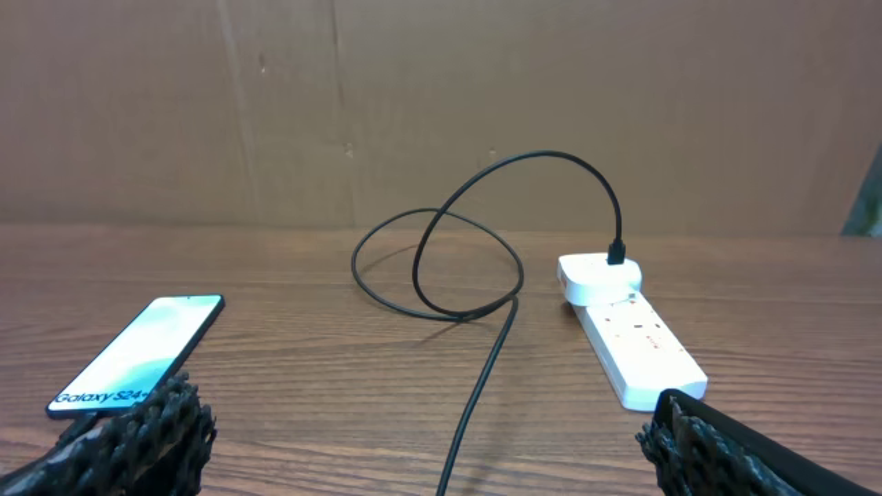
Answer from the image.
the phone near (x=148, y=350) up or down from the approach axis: down
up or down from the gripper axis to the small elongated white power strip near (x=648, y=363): down
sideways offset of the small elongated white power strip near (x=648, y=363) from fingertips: right 15.9 centimeters
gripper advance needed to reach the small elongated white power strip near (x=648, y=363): 20.0 centimeters
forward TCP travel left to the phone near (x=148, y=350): 24.4 centimeters
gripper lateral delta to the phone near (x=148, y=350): left 25.6 centimeters
